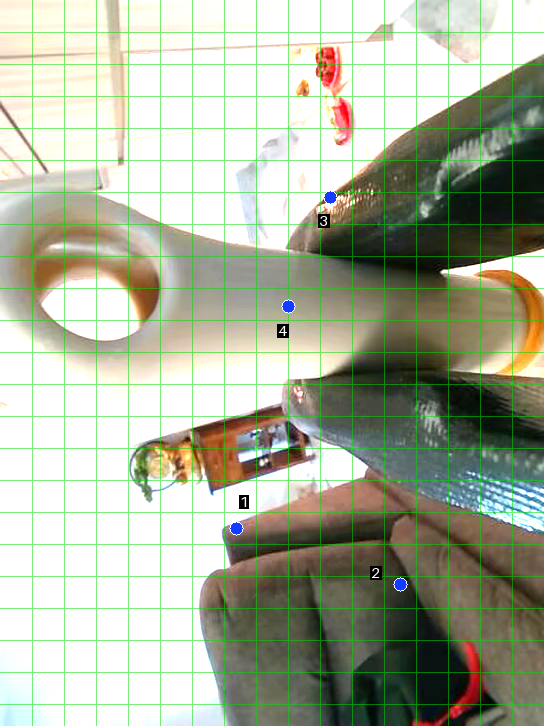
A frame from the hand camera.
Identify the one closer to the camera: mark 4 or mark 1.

mark 4

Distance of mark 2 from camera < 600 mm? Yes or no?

no

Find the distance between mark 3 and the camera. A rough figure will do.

76 mm

